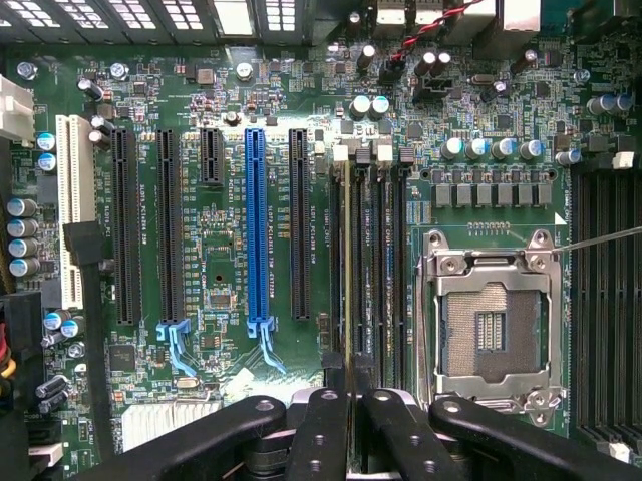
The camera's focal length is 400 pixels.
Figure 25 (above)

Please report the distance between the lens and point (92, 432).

about 19.0 centimeters

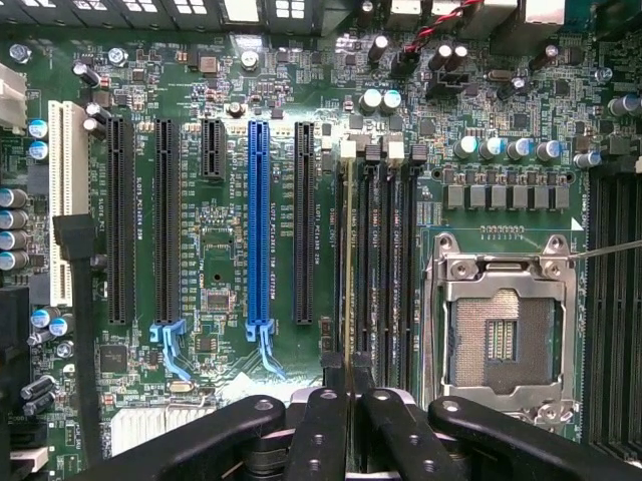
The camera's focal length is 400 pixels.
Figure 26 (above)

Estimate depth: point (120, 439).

about 17.1 centimeters

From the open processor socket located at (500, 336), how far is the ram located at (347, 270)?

about 8.4 centimeters

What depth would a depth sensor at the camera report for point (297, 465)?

about 7.5 centimeters

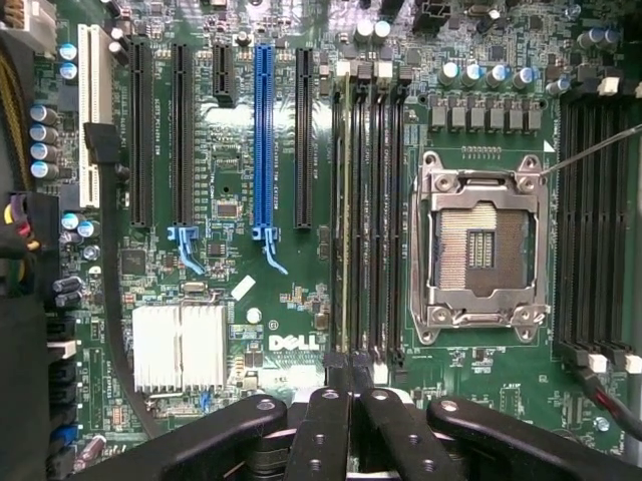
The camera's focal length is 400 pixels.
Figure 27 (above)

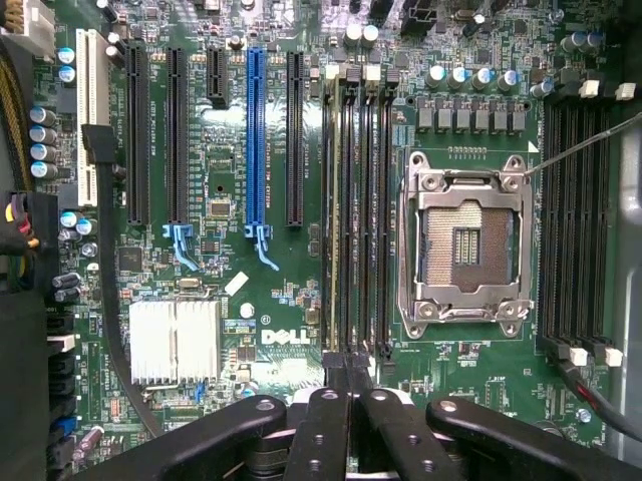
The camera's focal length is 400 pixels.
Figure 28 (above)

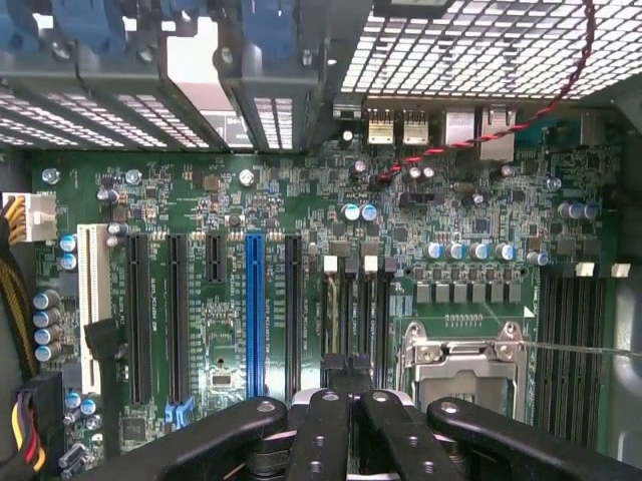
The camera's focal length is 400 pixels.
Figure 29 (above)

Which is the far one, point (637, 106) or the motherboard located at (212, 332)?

the motherboard located at (212, 332)

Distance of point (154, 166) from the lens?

about 20.6 centimeters

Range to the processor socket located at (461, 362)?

about 21.8 centimeters

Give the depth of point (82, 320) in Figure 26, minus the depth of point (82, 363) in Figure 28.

-4.0 centimeters

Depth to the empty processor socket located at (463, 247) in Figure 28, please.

about 21.8 centimeters

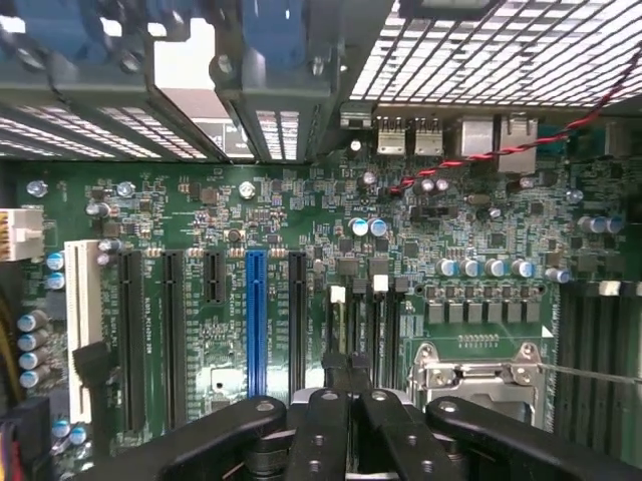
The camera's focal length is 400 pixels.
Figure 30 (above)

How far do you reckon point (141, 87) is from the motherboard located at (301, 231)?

about 11.9 centimeters

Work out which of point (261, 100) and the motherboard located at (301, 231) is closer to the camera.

point (261, 100)

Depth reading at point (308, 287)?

about 20.0 centimeters

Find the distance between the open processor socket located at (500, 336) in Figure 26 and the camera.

about 18.9 centimeters

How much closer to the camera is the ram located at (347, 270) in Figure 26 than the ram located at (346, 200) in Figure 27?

3.4 centimeters

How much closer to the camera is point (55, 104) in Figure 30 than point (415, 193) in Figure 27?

11.1 centimeters

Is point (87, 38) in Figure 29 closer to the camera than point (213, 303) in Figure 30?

yes

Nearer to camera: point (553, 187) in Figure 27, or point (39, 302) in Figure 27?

point (39, 302) in Figure 27

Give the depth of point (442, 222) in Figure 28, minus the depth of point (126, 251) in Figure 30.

2.9 centimeters

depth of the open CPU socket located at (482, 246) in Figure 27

about 21.1 centimeters

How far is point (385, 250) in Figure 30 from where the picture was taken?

about 20.2 centimeters

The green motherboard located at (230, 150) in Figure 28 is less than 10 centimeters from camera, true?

no

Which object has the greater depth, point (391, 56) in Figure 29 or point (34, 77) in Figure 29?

point (391, 56) in Figure 29

